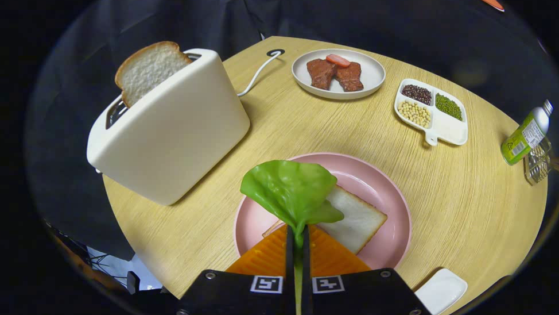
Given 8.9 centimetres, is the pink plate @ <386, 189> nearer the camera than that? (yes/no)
No

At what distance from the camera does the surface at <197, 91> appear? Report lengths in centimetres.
18 centimetres

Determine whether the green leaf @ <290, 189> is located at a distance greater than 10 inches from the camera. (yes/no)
No

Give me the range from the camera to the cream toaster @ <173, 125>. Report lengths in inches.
7 inches

